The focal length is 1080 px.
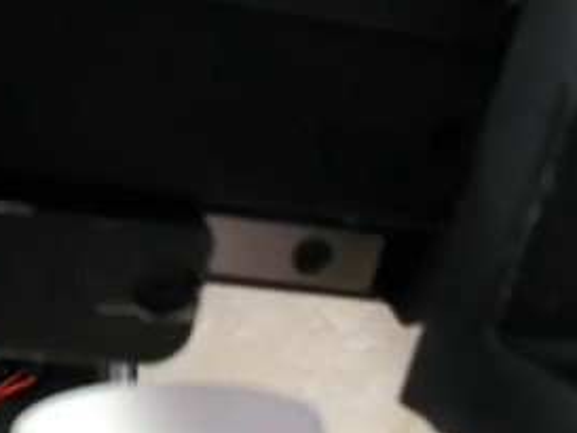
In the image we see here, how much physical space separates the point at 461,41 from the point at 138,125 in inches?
1.53

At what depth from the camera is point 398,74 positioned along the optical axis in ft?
0.41

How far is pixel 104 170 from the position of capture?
0.12 meters

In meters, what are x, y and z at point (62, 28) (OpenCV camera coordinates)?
(-0.024, -0.020, 0.111)

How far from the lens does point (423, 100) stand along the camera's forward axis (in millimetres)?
128

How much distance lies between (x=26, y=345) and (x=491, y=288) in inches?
2.17

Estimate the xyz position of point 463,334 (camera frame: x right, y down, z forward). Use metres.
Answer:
(0.021, 0.014, 0.130)

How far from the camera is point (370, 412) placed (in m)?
0.43

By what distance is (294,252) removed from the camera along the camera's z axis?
0.14 meters

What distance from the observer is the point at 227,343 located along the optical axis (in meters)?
0.50

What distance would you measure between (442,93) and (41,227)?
1.95 inches

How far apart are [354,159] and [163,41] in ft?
0.09

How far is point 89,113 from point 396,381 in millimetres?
341

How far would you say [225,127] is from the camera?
0.399 ft

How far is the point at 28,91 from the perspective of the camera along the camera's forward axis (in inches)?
4.45

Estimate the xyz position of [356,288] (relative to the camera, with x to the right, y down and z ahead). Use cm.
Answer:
(0.9, 1.0, 15.0)

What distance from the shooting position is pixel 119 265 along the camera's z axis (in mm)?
123

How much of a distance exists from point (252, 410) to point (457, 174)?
0.06 m
